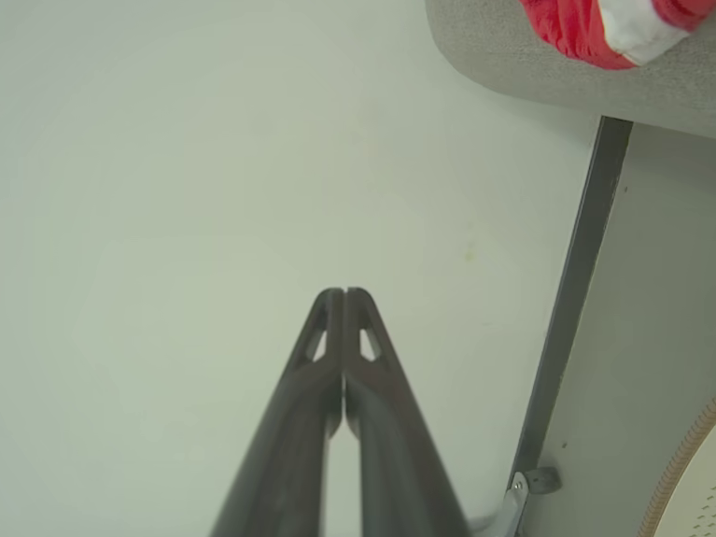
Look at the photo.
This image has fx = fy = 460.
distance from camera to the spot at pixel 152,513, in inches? 31.3 inches.
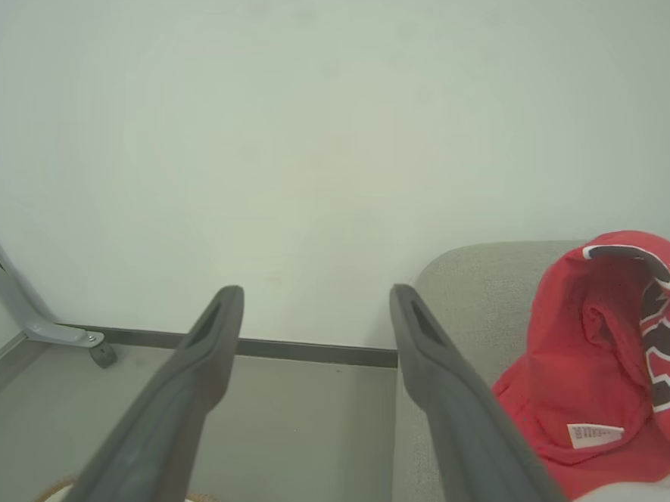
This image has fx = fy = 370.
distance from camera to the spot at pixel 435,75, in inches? 18.2 inches.
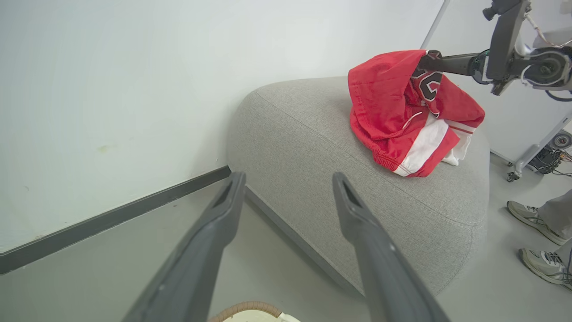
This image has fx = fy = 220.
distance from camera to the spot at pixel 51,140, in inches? 12.7 inches.
